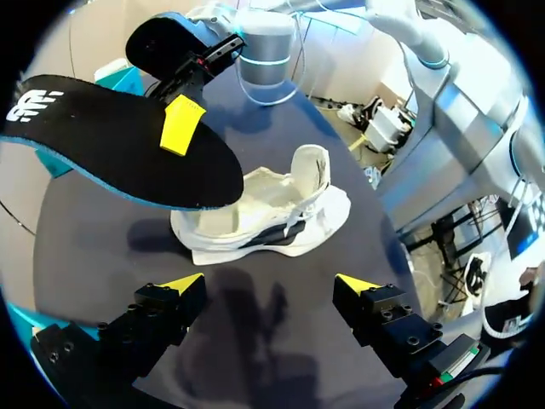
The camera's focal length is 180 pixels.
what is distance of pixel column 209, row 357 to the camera about 7 inches
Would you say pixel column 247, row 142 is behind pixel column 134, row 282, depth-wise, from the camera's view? yes
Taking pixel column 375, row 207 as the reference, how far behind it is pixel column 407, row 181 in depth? about 6 inches
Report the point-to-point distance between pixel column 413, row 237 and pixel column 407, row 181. about 49 inches
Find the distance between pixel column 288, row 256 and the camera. about 11 inches
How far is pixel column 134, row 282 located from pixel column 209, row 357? about 6 inches
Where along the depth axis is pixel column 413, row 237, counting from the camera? about 53 inches
